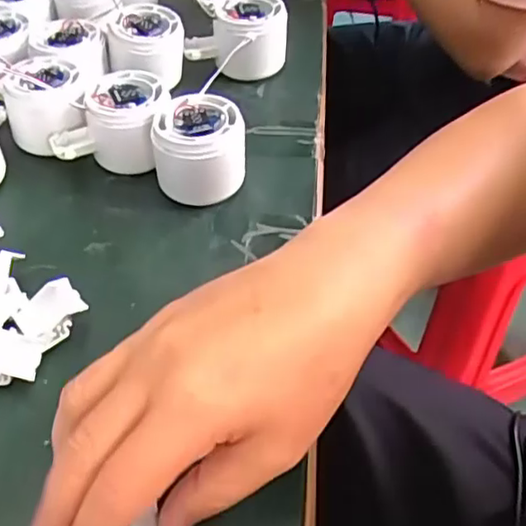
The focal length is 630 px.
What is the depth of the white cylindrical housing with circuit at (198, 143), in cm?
40.4
